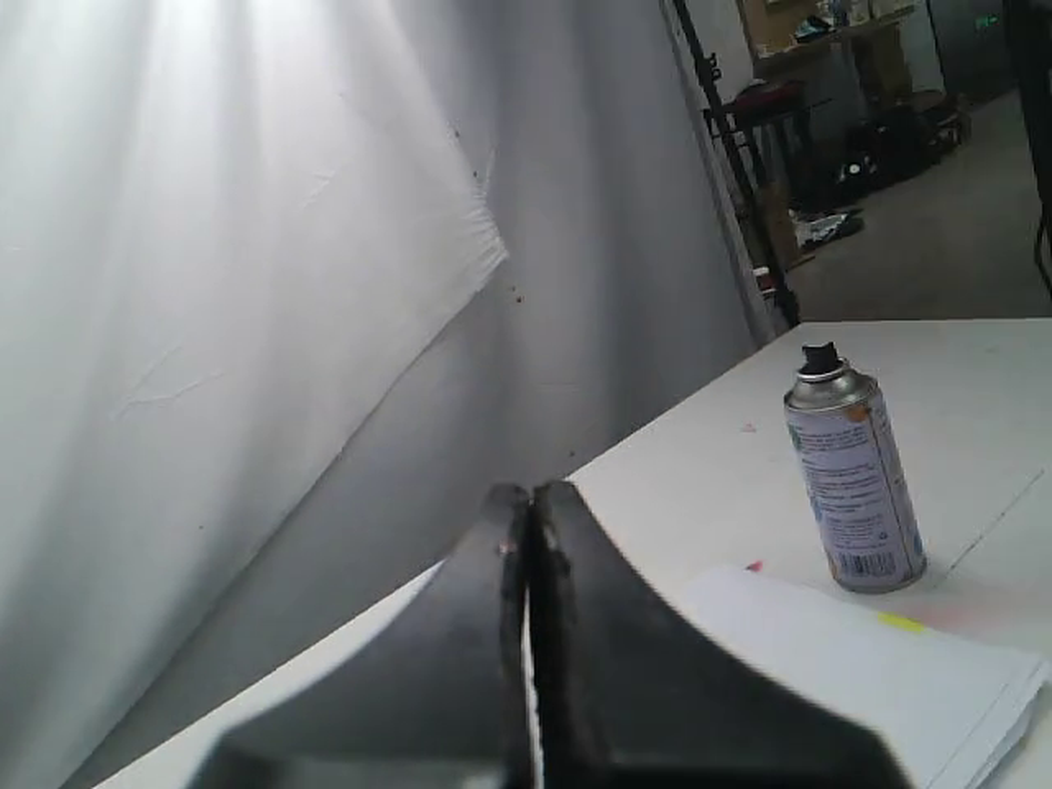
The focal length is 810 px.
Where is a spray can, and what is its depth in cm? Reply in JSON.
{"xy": [853, 480], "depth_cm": 50.4}
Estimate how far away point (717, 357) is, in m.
1.368
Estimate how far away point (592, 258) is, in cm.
118.5
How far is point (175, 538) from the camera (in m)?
0.870
